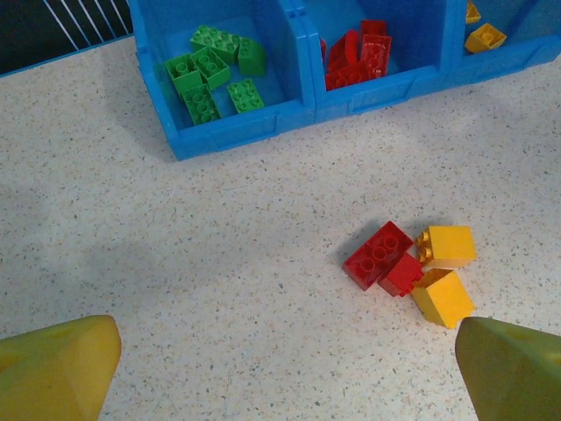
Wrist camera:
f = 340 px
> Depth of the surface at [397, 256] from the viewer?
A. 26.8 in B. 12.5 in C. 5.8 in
B
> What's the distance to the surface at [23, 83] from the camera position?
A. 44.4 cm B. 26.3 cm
A
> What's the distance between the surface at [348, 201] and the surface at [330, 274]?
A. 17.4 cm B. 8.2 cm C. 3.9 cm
B
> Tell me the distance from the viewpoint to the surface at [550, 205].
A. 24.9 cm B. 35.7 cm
B
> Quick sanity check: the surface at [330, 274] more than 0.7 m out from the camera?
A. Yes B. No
B
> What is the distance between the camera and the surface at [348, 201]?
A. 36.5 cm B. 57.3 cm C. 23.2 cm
A
